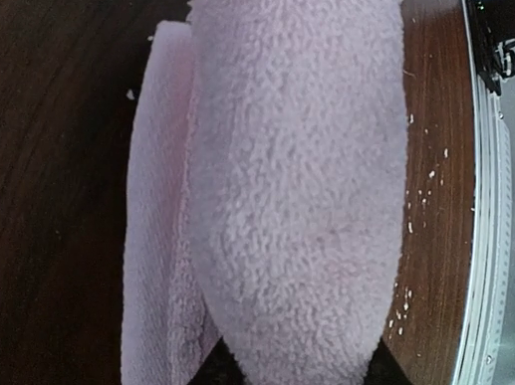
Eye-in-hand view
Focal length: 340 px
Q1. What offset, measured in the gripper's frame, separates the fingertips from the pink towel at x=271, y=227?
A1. Left 5 mm; up 53 mm; back 17 mm.

